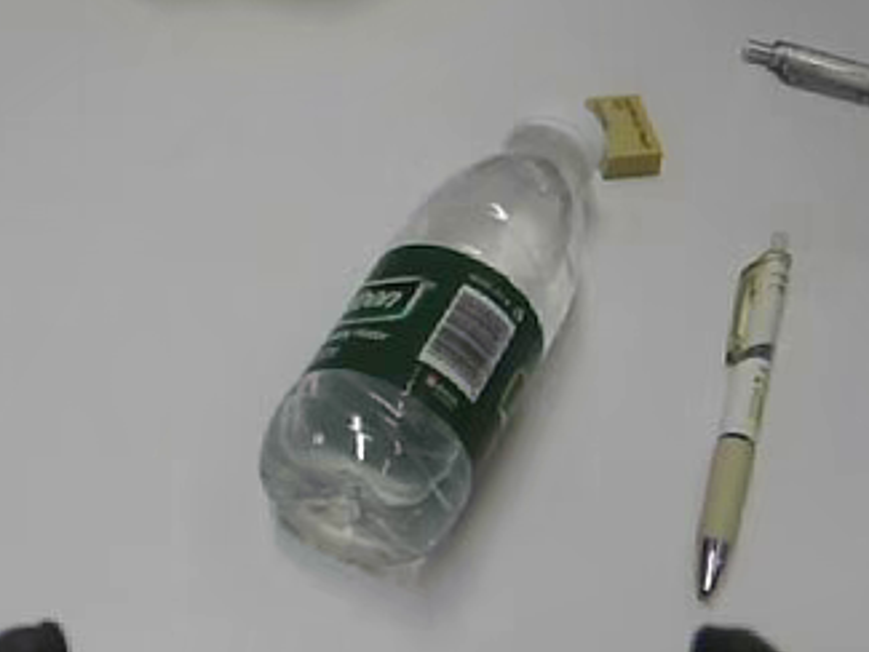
The physical width of the bottle at (421, 364) comes out to 56 mm.
